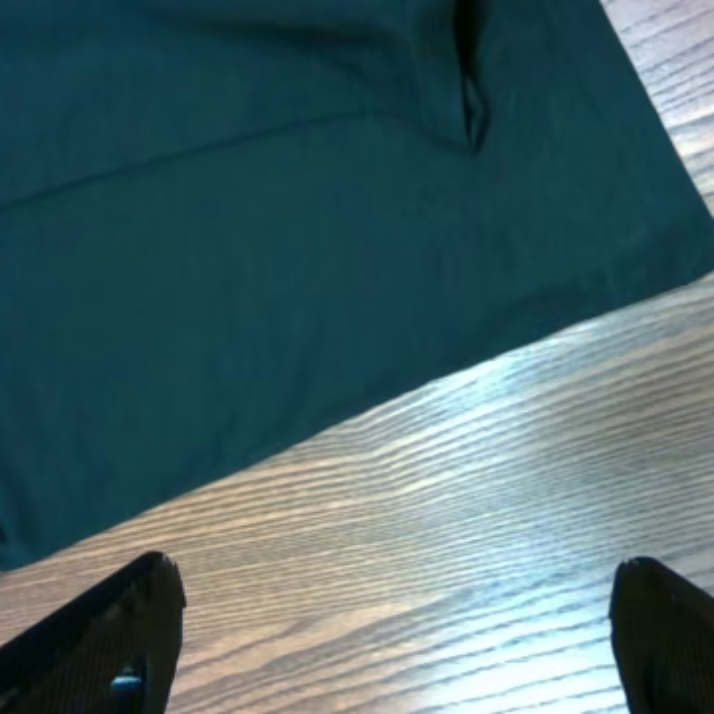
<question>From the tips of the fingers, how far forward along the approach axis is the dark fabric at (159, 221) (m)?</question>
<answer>0.239</answer>
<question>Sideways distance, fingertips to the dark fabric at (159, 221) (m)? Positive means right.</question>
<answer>-0.116</answer>
